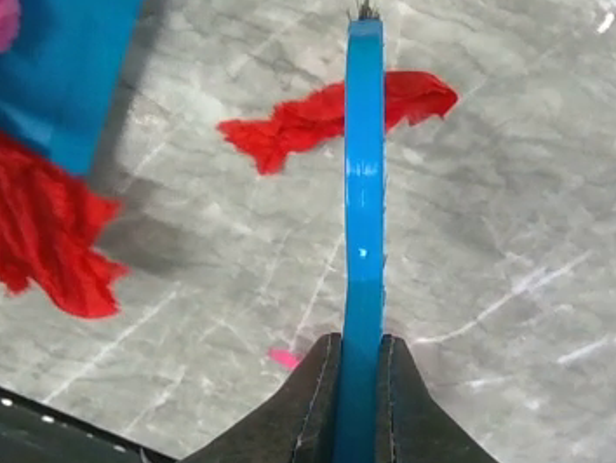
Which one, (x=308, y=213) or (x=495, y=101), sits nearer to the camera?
(x=495, y=101)

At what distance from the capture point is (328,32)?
28.2 centimetres

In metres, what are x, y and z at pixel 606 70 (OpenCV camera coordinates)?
(0.124, -0.067, 0.276)

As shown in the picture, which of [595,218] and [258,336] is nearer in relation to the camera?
[595,218]

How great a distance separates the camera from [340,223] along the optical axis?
1.008 ft

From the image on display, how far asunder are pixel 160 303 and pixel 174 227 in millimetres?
39

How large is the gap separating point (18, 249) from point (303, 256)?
0.379 feet

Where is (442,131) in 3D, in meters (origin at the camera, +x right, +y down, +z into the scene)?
(0.058, -0.043, 0.290)

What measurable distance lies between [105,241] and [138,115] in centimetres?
6.0

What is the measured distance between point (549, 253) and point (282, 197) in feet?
0.404

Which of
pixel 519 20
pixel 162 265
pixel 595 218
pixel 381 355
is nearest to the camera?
pixel 381 355

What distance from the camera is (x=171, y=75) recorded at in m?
0.293

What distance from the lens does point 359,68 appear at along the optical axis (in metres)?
0.155

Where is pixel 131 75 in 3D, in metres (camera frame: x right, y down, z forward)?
(-0.072, -0.064, 0.295)

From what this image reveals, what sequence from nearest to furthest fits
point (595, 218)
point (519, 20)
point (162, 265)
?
point (519, 20) → point (595, 218) → point (162, 265)

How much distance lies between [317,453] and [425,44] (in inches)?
8.92

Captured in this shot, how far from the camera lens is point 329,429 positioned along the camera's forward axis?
0.095 metres

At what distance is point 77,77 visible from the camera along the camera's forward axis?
29.4 centimetres

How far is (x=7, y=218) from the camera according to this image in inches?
10.70

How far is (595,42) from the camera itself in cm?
27.4

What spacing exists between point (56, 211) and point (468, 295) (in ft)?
0.589

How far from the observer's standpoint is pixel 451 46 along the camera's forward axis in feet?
0.917

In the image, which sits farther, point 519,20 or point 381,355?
point 519,20
